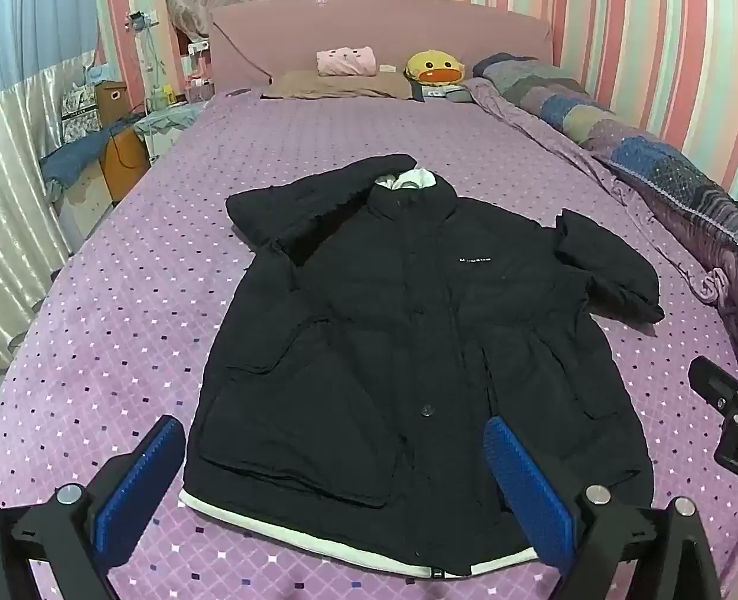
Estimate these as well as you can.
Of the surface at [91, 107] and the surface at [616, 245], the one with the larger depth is the surface at [91, 107].
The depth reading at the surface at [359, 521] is 0.283 m.
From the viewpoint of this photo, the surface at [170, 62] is 1.624 m away.
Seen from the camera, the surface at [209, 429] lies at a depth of 0.315 m.
